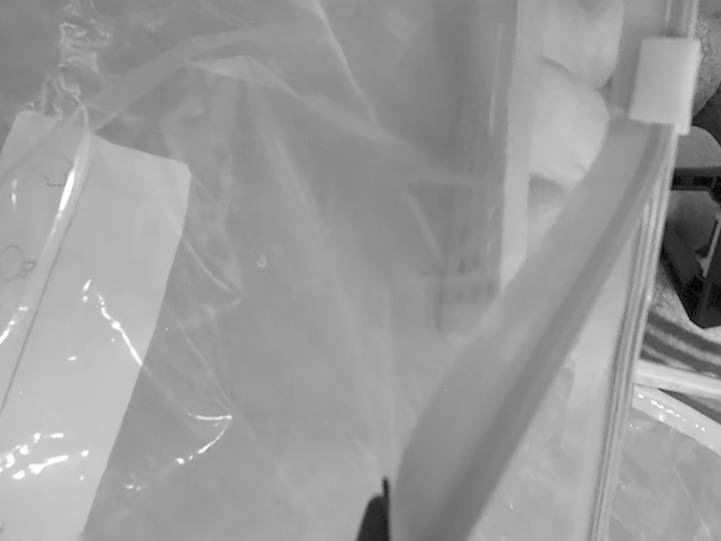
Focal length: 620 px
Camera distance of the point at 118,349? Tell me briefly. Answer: Estimated at 25.9cm.
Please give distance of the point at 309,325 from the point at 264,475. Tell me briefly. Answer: Estimated: 5.9cm.
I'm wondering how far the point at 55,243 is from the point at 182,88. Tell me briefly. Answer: About 8.1cm.
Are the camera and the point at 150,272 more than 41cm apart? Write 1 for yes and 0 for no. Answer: 0
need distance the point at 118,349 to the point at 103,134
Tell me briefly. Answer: Roughly 8.4cm in a straight line.
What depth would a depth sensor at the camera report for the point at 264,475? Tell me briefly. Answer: Roughly 26.9cm from the viewpoint.
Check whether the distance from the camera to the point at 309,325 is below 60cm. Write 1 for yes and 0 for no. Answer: 1
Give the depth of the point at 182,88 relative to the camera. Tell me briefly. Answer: Around 28.1cm.
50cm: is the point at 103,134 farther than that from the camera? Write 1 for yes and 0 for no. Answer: 0
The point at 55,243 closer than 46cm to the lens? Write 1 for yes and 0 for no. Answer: 1
